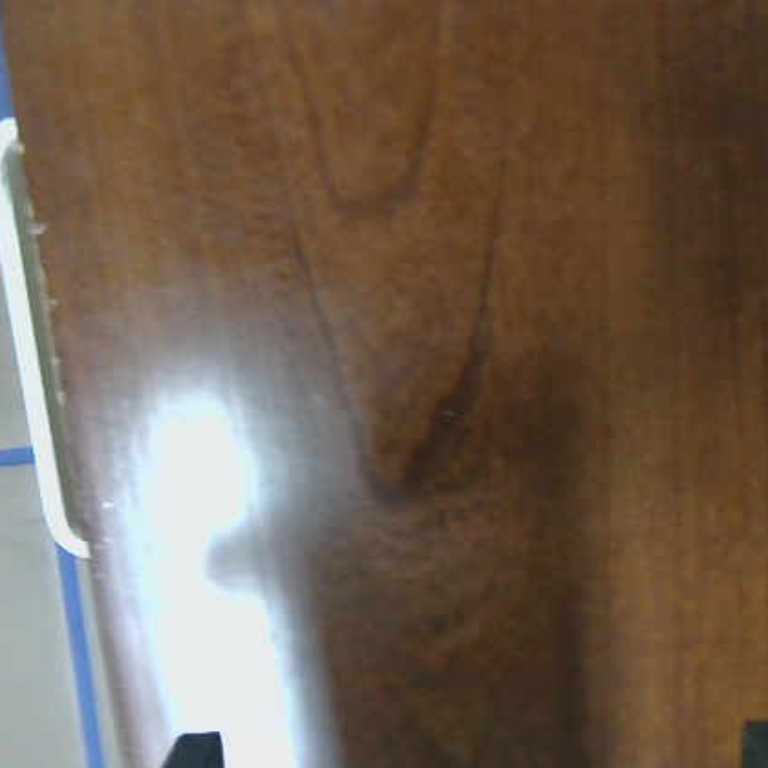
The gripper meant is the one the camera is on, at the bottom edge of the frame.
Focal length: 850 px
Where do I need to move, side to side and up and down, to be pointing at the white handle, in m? Shift 0.178 m left and 0.094 m up.
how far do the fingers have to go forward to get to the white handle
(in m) 0.204 m in the pointing direction.
